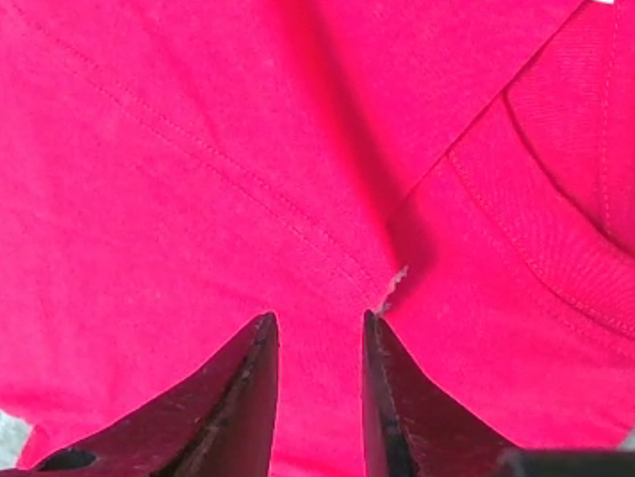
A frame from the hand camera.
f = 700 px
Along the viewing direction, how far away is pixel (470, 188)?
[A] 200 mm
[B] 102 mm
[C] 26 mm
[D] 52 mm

[A]

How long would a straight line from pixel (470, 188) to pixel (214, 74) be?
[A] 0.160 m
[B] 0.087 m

[B]

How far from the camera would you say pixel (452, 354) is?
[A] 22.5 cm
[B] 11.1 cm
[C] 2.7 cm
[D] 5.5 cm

[A]

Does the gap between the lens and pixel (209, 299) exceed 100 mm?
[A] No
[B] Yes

[B]

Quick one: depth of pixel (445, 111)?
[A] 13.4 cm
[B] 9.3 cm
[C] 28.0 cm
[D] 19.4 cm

[D]

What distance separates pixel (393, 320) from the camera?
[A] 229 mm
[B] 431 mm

[A]

